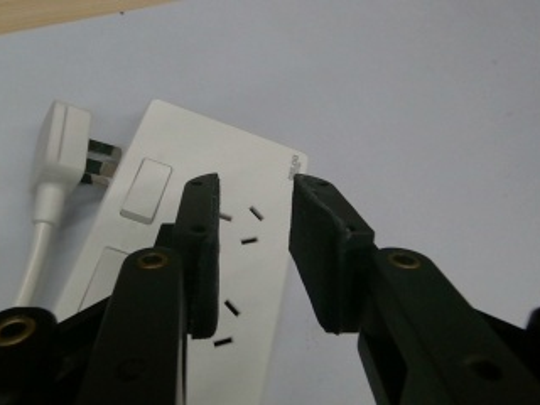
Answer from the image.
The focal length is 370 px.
[request] For the white plug to end up at the rocker switch, does it shift right or left?
[reply] right
[request] In terms of width, is the rocker switch smaller than 3cm? Return a boolean.
[reply] true
